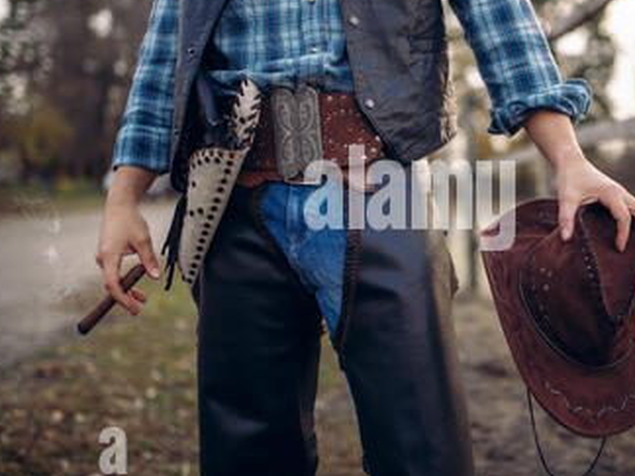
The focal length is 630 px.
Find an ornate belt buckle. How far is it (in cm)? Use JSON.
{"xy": [296, 132], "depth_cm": 79.6}
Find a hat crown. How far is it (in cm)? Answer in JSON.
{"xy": [588, 288], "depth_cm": 79.1}
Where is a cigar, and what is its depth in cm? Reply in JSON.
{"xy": [110, 300], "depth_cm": 87.5}
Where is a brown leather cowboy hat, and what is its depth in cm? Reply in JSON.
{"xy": [586, 316], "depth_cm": 79.8}
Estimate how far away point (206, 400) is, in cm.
83.8
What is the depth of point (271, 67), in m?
0.833
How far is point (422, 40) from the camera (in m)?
0.844
